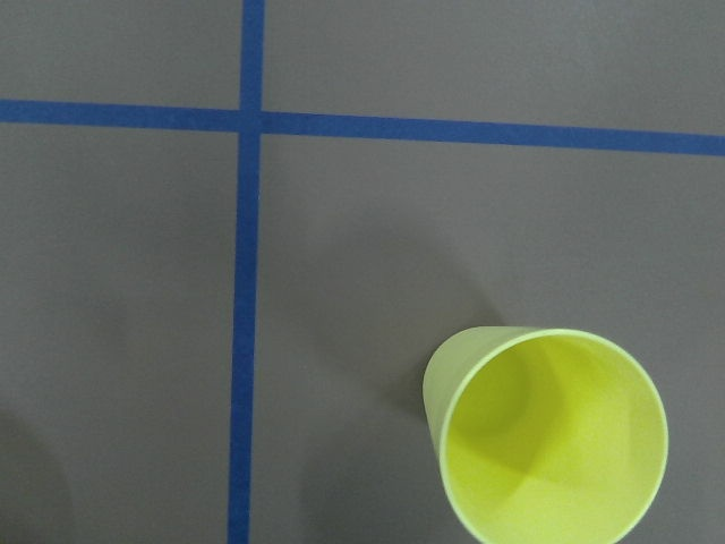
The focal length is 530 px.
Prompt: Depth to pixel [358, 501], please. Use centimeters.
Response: 24.9 centimeters.

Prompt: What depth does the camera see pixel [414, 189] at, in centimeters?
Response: Depth: 24.6 centimeters.

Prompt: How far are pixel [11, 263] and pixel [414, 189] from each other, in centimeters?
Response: The distance is about 18.3 centimeters.

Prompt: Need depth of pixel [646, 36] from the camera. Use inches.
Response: 10.0 inches.

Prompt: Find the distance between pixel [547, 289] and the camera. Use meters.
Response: Close to 0.253 meters.

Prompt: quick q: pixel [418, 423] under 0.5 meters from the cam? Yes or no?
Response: yes

